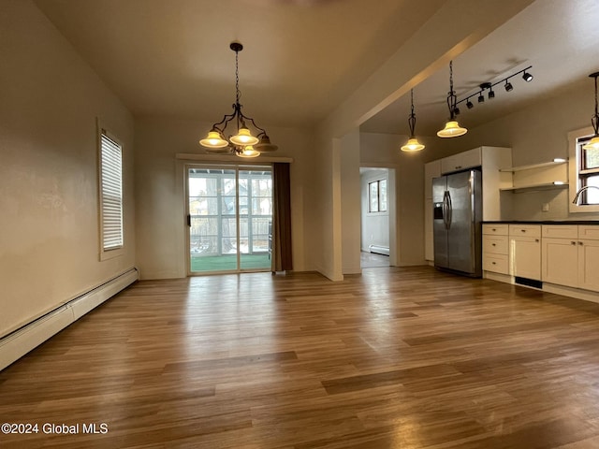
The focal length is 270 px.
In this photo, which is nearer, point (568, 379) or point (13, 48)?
point (568, 379)

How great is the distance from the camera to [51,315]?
7.88 ft

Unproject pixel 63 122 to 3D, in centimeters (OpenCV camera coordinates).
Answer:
(-241, -105, 271)

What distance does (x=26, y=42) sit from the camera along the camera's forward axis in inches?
87.3

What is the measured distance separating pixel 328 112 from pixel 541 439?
4592 millimetres

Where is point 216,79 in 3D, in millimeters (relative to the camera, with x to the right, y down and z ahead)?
(-1104, -1927, 3545)

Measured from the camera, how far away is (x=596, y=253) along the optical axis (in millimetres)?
3197

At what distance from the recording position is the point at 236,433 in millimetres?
1279

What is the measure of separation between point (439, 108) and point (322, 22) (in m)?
3.02

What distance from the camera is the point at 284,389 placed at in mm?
1621

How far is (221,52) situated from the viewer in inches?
116

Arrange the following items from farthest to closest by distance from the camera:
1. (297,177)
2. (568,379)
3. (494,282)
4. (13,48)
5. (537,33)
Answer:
(297,177) > (494,282) > (537,33) > (13,48) > (568,379)

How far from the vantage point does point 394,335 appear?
2.38 meters

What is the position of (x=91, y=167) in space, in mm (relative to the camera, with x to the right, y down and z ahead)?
(-2591, -705, 3311)

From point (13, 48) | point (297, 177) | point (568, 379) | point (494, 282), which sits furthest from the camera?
point (297, 177)

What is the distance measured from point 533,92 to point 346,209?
3.36 m

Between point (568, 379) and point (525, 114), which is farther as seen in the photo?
point (525, 114)

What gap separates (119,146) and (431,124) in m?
5.70

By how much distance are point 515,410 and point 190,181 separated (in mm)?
5334

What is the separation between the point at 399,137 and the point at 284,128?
2599 millimetres

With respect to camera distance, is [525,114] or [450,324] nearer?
[450,324]

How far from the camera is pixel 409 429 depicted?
1302 mm

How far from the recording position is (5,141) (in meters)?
1.98
